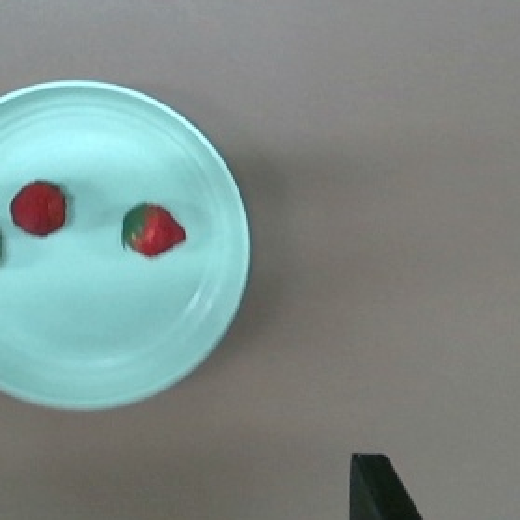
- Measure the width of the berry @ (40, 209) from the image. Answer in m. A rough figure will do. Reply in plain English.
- A gripper closing on the berry @ (40, 209) needs an opening of about 0.03 meters.
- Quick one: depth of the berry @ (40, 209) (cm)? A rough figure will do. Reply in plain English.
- The berry @ (40, 209) is at a depth of 41 centimeters.
